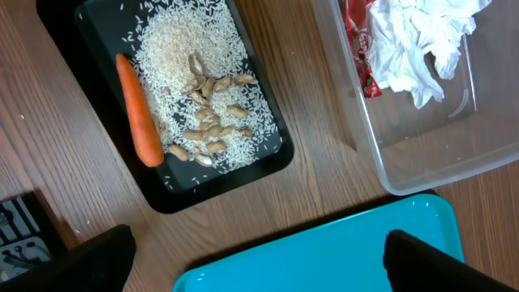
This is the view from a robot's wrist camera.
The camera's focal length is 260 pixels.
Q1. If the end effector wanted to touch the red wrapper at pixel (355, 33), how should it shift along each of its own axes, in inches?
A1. 3.9 in to the right, 2.3 in up and 8.8 in forward

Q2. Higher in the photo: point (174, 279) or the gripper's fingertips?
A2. the gripper's fingertips

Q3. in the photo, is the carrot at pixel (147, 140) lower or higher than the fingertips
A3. higher

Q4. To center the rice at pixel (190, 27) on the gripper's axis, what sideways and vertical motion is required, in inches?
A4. 3.1 in to the left and 2.5 in up

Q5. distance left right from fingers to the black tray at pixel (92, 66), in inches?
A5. 7.7 in to the left

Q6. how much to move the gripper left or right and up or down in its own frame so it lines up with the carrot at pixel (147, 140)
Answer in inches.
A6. 5.2 in to the left and 2.2 in down

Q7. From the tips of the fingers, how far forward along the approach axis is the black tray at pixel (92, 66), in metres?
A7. 0.241 m

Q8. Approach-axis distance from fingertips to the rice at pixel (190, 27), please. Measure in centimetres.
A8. 25.4 cm

